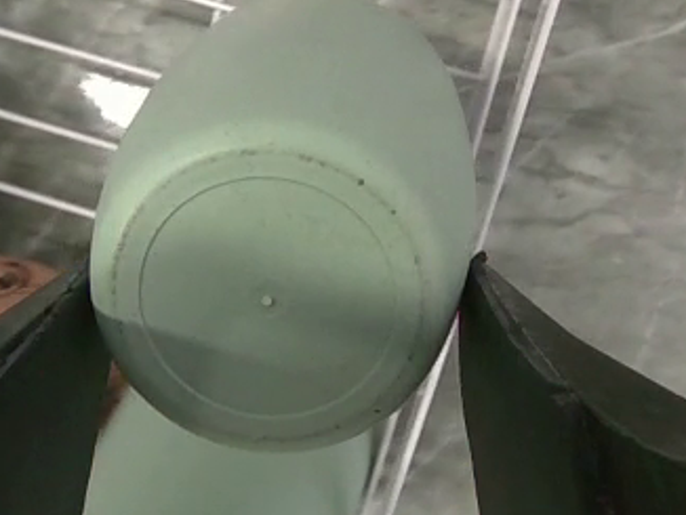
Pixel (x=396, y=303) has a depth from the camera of twelve centimetres.
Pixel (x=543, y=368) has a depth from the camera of ten centimetres.
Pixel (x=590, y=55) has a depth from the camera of twenty-eight centimetres.
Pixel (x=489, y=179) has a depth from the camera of thirty centimetres.
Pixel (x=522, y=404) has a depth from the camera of ten centimetres.
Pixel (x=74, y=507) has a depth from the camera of twelve centimetres.
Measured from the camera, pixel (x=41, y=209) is thirty-three centimetres away.
